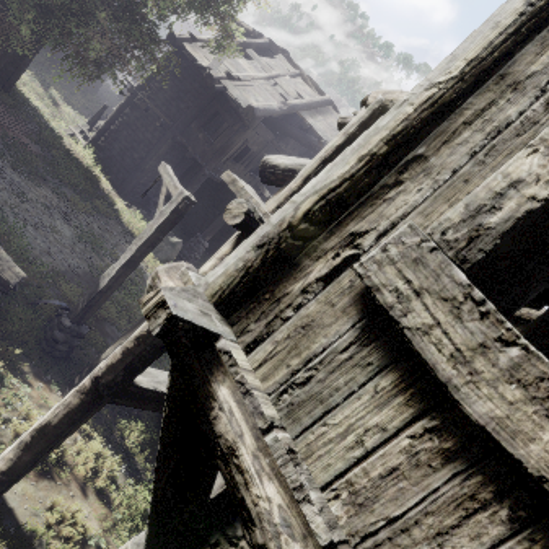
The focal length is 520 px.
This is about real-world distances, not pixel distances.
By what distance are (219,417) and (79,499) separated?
7404 mm

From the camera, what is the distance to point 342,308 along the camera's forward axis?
7.30ft

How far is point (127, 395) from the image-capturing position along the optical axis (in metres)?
6.63

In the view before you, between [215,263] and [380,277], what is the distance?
3.87 meters

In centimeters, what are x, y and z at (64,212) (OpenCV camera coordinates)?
(-678, -195, 1709)

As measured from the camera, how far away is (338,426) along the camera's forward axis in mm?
2025

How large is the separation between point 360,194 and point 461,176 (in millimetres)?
436

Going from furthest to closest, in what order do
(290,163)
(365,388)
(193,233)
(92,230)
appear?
(193,233) > (92,230) > (290,163) > (365,388)

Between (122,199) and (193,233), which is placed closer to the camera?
(122,199)

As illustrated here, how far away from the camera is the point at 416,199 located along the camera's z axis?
223cm

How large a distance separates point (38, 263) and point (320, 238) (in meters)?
12.4

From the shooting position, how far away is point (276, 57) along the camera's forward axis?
2664 cm

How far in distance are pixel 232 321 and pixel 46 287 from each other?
1119 centimetres

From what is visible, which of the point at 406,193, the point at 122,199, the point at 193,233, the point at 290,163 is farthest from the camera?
the point at 193,233

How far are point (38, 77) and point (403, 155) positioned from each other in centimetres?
3235

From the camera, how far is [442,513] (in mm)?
1707

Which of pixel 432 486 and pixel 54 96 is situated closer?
pixel 432 486

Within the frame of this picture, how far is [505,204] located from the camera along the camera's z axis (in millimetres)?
1962

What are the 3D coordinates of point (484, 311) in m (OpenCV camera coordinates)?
(0.74, 0.14, 1.83)

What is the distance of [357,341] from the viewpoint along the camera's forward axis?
83.7 inches

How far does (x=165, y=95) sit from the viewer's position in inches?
925

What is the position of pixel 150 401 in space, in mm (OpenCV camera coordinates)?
(-1649, 1712, 6872)
